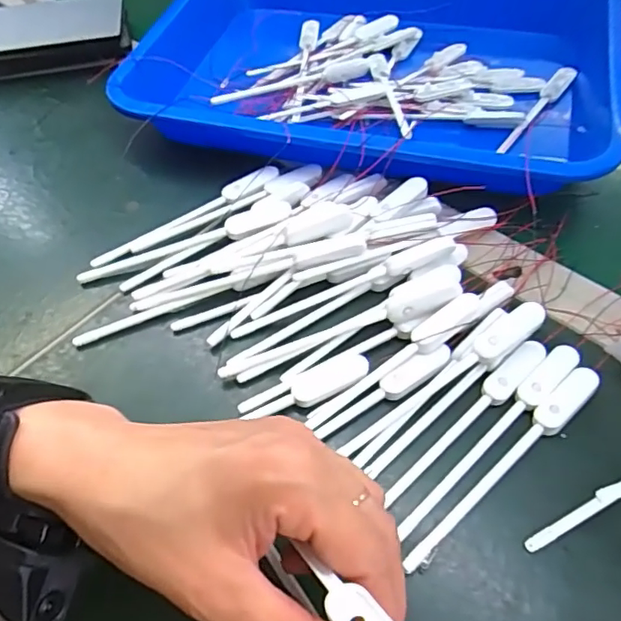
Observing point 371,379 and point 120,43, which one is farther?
point 120,43

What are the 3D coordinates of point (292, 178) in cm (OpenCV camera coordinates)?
(-1.3, -9.4, 41.1)

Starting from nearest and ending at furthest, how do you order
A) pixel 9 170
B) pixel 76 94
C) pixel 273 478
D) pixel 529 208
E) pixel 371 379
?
pixel 273 478 < pixel 371 379 < pixel 529 208 < pixel 9 170 < pixel 76 94

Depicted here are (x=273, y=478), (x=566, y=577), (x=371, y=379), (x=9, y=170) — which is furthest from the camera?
(x=9, y=170)

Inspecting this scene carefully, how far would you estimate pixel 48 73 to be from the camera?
19.96 inches

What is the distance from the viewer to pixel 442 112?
449 mm

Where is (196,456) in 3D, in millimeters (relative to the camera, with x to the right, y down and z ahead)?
(-40, 51, 200)

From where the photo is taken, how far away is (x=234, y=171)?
424 mm

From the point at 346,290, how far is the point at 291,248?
4.3 centimetres

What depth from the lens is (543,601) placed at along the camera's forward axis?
259mm

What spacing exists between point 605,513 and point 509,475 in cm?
4.5

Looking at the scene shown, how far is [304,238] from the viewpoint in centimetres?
35.9

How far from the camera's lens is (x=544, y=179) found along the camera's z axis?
36.1 cm

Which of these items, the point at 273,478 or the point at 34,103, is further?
the point at 34,103

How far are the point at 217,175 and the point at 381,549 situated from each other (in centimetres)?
30.6

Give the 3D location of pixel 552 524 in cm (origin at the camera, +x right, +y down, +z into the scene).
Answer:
(11.4, 10.1, 27.0)

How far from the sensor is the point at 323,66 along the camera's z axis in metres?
0.482

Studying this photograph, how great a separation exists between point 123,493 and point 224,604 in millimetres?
50

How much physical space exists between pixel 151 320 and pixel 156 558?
18.5 centimetres

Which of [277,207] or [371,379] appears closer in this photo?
[371,379]

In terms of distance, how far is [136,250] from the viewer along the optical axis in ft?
1.257

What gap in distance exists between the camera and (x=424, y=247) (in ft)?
1.132

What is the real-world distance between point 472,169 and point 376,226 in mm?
74
